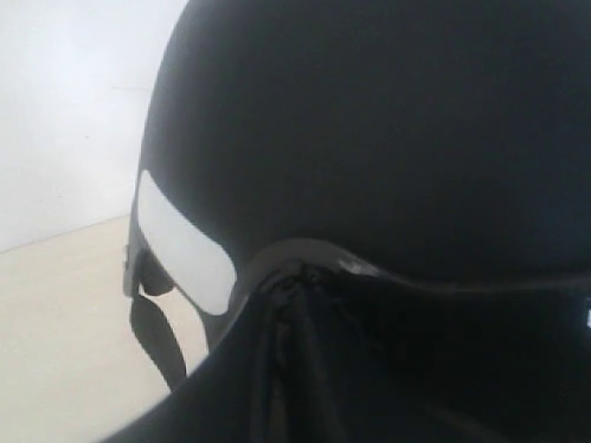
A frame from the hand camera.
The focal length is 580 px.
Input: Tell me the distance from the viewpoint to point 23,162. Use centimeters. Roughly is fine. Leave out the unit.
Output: 57
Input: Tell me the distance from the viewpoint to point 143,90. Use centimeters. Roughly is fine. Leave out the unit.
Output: 60
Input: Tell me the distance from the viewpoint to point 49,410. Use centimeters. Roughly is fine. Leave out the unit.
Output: 48
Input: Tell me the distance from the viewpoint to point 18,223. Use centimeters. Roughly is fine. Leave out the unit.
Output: 61
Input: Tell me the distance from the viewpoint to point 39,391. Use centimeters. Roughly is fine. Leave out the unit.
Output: 49
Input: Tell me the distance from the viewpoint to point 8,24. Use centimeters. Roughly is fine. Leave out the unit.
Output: 48
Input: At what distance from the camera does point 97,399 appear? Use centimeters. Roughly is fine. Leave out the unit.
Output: 49
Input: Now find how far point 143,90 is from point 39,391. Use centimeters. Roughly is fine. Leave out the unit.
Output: 30
